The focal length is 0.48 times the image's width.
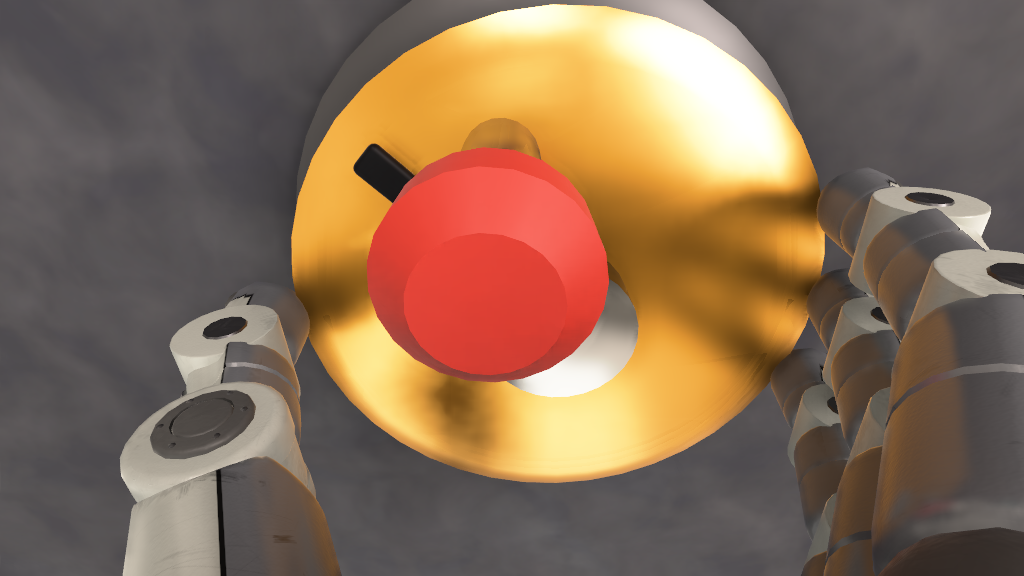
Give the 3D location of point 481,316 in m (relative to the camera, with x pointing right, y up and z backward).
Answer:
(-0.004, -0.004, -0.062)

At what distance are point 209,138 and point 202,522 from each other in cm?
15.2

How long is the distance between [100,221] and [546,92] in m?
0.185

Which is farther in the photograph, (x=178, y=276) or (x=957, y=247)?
(x=178, y=276)

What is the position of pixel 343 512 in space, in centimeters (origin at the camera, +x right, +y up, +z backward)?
(-9.2, -12.2, -27.5)

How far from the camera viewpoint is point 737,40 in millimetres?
158

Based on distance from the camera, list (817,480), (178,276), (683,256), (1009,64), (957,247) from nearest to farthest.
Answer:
(957,247)
(817,480)
(683,256)
(1009,64)
(178,276)

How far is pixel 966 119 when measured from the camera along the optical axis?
0.177m

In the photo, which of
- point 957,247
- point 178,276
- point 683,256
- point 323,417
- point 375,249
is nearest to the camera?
point 375,249

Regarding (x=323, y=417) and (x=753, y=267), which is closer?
(x=753, y=267)

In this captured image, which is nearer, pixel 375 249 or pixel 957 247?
pixel 375 249

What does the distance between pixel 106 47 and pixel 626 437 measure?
220 mm

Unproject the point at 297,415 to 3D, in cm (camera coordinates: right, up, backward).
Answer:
(-5.0, -3.0, -11.8)

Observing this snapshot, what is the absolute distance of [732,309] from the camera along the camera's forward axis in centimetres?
15.4

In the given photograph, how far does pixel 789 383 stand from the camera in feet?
0.523

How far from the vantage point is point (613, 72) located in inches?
4.84

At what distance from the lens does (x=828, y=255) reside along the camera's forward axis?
20.2cm

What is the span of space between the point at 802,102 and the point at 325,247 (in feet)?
0.544

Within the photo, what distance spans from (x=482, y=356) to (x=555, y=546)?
0.264 meters

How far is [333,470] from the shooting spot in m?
0.260

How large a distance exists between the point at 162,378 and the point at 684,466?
0.838ft

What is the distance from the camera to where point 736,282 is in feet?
0.491

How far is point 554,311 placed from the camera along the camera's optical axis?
6.2 cm
